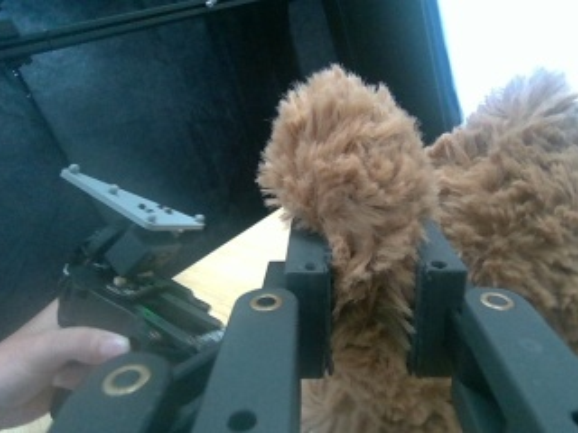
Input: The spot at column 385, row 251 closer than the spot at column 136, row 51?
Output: yep
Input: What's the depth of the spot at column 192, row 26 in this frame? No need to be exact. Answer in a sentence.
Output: It's about 48 inches away.
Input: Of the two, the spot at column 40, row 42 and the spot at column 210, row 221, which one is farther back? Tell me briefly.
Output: Probably the spot at column 210, row 221.
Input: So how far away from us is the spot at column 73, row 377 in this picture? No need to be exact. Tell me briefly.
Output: Roughly 10 inches from the viewpoint.
